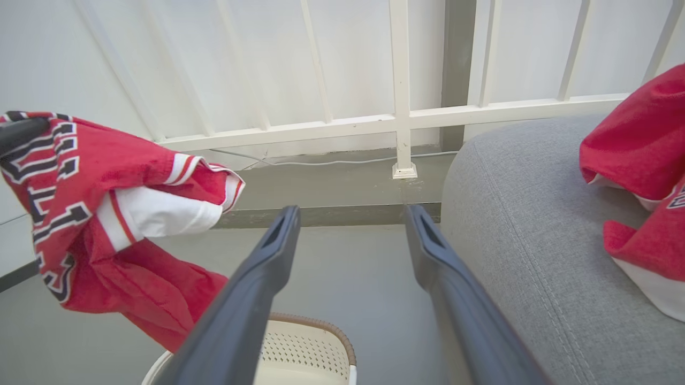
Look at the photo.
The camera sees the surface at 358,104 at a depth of 92.1 cm.
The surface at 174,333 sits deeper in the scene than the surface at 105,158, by 4.7 cm.
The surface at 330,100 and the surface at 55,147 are 83.1 cm apart.
